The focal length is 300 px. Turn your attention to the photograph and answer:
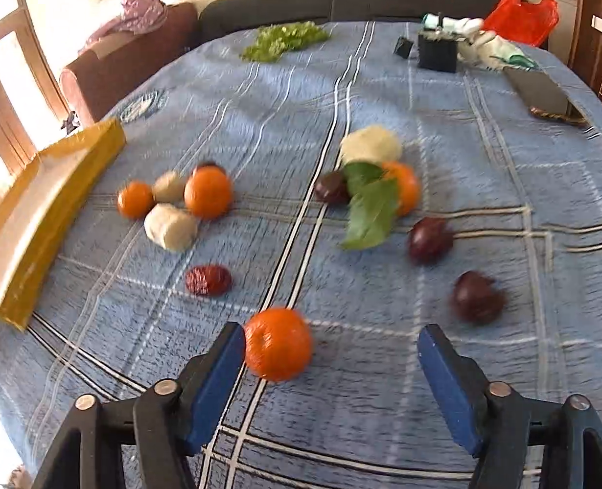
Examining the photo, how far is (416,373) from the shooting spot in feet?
0.410

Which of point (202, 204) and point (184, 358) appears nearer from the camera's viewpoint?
point (184, 358)

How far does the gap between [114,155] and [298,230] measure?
0.316 metres

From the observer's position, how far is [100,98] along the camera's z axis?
1082 millimetres

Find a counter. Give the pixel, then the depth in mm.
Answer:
(384,391), 123 mm

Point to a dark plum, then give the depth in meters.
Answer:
[330,187], 0.193 meters

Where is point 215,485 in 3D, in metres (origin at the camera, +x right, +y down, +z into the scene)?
(-0.046, 0.116, 0.107)

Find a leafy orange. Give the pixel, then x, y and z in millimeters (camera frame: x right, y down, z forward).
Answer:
(404, 187), at (62, -35, 173)

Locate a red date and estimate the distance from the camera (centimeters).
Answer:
[208,279], 17.4 centimeters

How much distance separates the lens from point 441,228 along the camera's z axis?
15.3cm

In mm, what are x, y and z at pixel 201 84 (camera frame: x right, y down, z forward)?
(-173, -267, 435)

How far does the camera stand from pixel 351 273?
171 millimetres

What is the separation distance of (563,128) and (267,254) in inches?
12.74

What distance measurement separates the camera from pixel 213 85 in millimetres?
415

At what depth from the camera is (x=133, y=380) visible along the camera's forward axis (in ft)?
0.496

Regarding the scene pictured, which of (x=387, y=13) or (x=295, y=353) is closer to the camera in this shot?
(x=295, y=353)

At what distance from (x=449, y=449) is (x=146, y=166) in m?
0.365

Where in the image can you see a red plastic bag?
(524, 15)

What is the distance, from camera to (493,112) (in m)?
0.245

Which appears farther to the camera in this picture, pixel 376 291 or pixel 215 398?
pixel 376 291

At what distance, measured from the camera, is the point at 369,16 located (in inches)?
42.71

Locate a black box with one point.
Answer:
(437, 51)

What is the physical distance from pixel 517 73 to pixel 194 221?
0.441 meters
